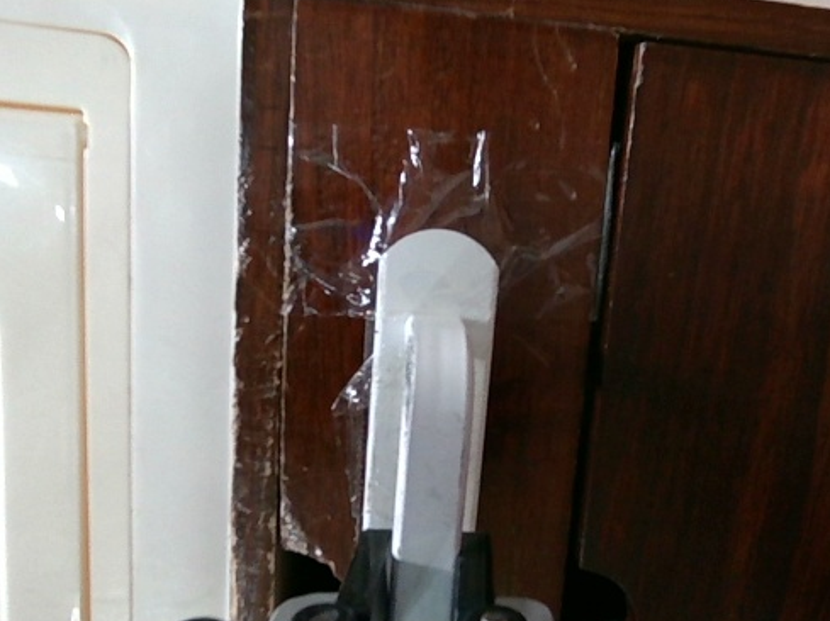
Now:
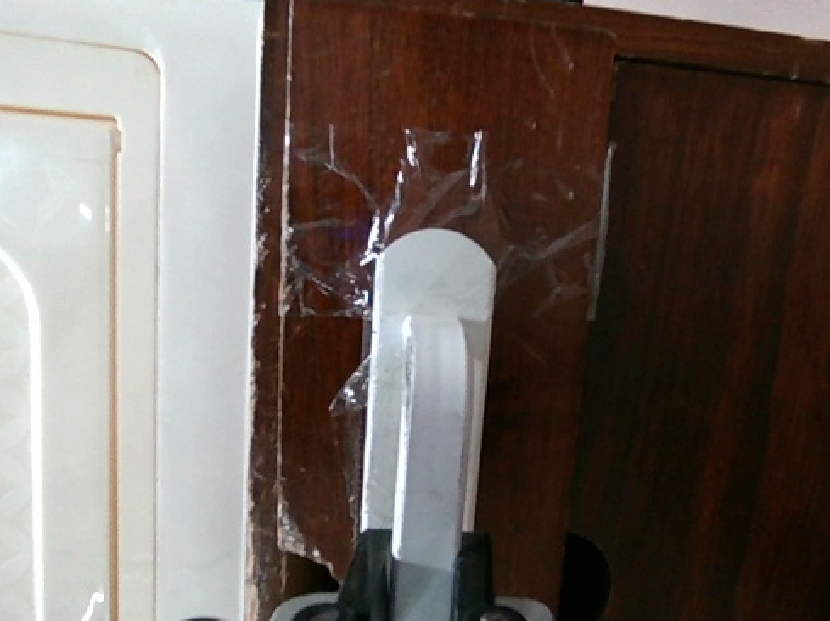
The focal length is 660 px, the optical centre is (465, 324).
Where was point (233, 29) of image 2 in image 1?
[211, 10]
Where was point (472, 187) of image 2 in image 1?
[475, 188]
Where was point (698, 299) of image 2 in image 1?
[734, 311]
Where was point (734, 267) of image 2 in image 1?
[775, 275]
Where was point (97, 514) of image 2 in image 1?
[67, 548]
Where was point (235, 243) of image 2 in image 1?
[213, 250]
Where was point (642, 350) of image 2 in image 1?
[671, 368]
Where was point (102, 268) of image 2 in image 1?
[69, 278]
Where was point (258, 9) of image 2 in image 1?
out of view
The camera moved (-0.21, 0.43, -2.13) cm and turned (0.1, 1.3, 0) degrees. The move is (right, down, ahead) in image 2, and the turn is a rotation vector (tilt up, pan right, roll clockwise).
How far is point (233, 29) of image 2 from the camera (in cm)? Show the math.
Match in image 1: (211, 10)
Lens distortion: small
Without the rotation = (211, 10) rotated by (-0.1, -1.3, 0) degrees = (194, 9)
Parallax in x = 194 - 233 = -39 px
Pixels from centre = 194 - 465 = -271 px
Depth = (focal length · move right - pixels from centre · move ahead) / parallax = (660 · (-0.21) - (-271) · (-2.13)) / (-39) = (-138.6 - 577.23) / (-39) = -715.83 / (-39) = 18.4 cm
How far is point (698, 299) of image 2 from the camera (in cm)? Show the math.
Match in image 1: (734, 311)
Lens distortion: small
Without the rotation = (734, 311) rotated by (-0.1, -1.3, 0) degrees = (717, 312)
Parallax in x = 717 - 698 = 19 px
Pixels from centre = 717 - 465 = 252 px
Depth = (focal length · move right - pixels from centre · move ahead) / parallax = (660 · (-0.21) - 252 · (-2.13)) / 19 = (-138.6 - (-536.76)) / 19 = 398.16 / 19 = 21.0 cm
